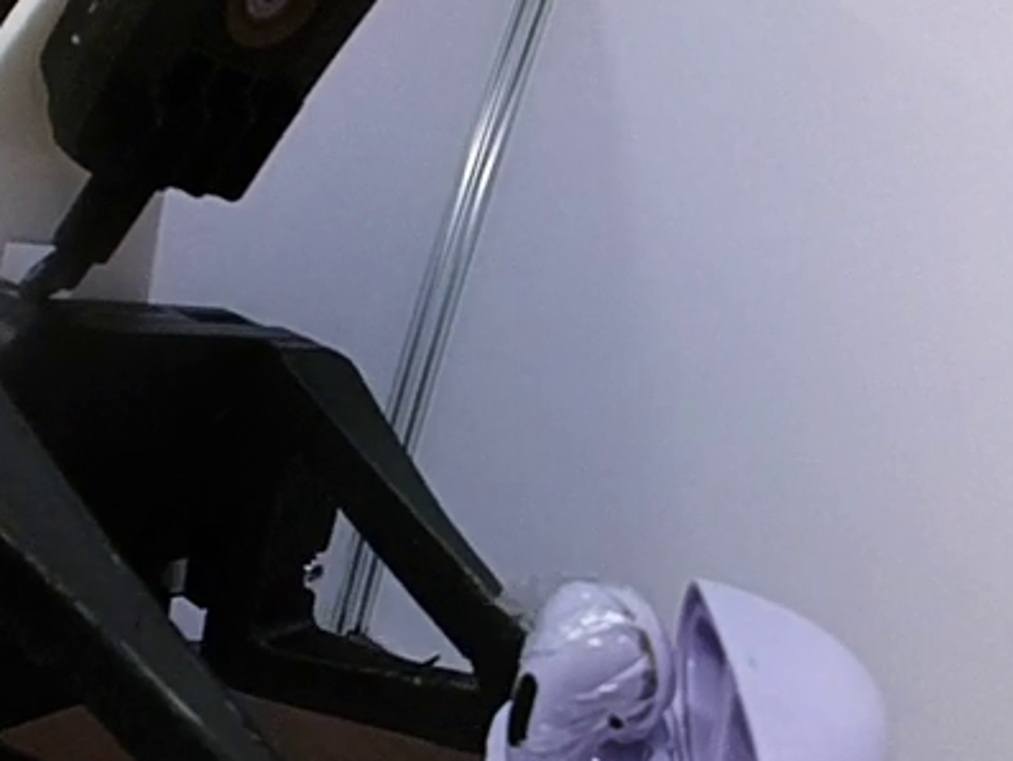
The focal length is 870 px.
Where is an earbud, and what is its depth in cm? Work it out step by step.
Location: (593, 690)
Opposite edges: (516, 684), (671, 692)
Size in pixels = √((671 − 516)² + (692 − 684)²) = 155 px
Actual size ≈ 1.5 cm
Depth = focal length × actual size ÷ size in pixels = 870 × 1.5 ÷ 155 = 8.4 cm
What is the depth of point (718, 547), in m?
0.71
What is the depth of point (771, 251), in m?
0.72
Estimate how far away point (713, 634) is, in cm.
8.4
